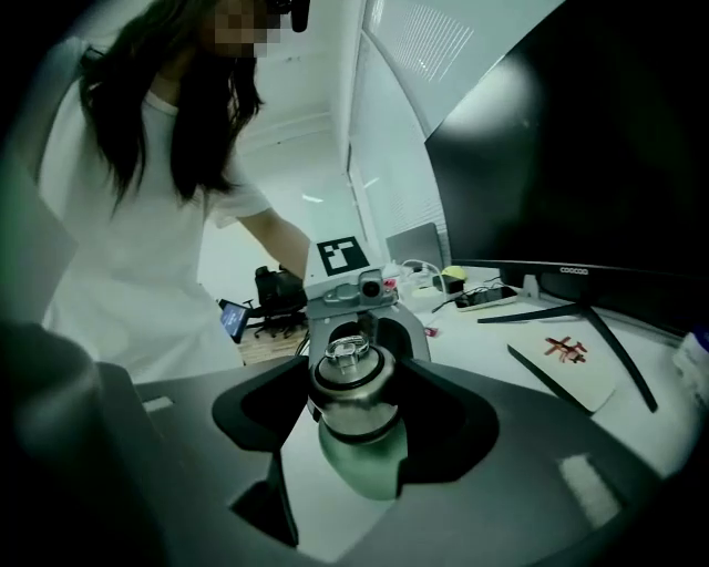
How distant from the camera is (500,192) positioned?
0.736 ft

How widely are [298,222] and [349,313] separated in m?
2.891

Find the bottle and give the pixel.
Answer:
[360, 460]

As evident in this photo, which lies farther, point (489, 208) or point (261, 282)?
point (261, 282)

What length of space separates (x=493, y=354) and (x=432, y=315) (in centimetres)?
19.3

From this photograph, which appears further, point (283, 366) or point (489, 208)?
point (489, 208)

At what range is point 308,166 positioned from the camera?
8.458ft

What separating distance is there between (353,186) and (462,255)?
2561mm

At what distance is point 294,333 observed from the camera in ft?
7.636

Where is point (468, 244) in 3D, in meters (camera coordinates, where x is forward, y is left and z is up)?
(0.350, -0.271, 0.078)

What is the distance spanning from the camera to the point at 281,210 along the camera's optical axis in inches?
105.68

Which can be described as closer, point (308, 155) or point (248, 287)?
point (308, 155)

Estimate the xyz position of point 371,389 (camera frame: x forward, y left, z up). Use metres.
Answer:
(0.076, -0.009, -0.058)

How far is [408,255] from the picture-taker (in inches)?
41.12

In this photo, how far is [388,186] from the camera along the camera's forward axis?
3.661ft

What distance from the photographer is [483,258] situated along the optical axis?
309mm

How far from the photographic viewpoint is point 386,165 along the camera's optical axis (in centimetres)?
102.7

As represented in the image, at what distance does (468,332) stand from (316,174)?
3.127 metres
